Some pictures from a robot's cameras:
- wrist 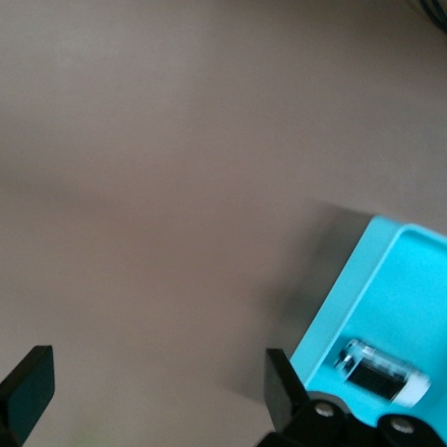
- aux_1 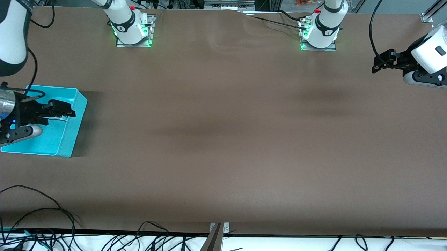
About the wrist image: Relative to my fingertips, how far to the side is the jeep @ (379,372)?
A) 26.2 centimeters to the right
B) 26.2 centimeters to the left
A
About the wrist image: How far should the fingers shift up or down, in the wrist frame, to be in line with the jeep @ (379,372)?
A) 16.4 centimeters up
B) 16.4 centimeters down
B
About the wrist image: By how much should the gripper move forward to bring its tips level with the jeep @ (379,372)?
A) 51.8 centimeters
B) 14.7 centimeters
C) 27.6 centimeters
C
